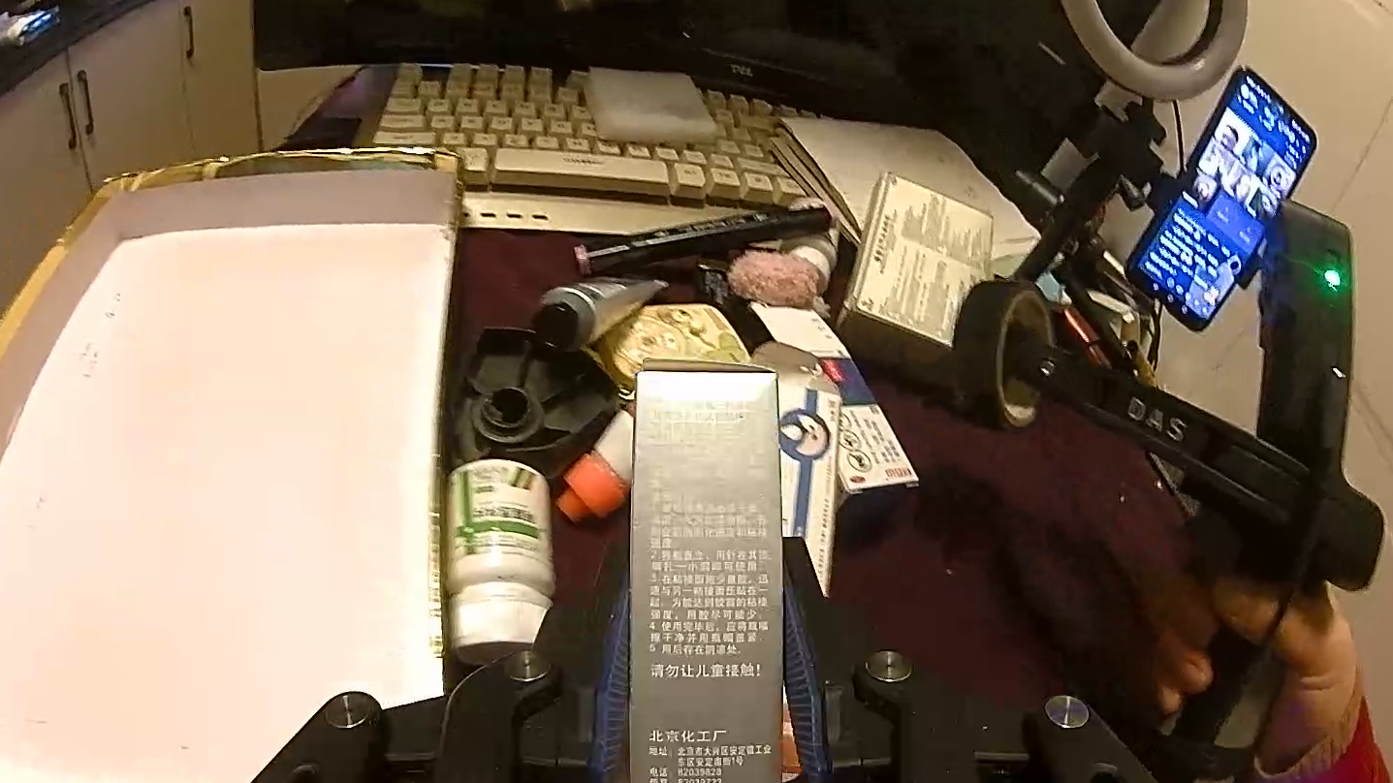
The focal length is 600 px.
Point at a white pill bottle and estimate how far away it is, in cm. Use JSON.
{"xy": [499, 548], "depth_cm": 15.7}
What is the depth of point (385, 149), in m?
0.25
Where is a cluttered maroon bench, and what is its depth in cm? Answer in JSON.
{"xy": [1001, 538], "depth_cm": 25.8}
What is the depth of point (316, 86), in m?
1.18
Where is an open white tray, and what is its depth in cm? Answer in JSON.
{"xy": [197, 458], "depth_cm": 16.2}
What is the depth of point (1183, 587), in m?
0.15
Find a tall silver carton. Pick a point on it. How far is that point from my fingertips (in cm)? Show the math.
Where the fingertips would meet: pixel (702, 570), depth: about 13.1 cm
Tall silver carton: pixel (706, 606), depth: about 9.8 cm
Ahead = object depth - fingertip depth = 9.8 - 13.1 = -3.3 cm
Right of the fingertips: about 0.1 cm
Down from the fingertips: about -0.2 cm
Total distance = sqrt(ahead^2 + right^2 + down^2) = sqrt((-3.3)^2 + 0.1^2 + (-0.2)^2) = 3.3 cm
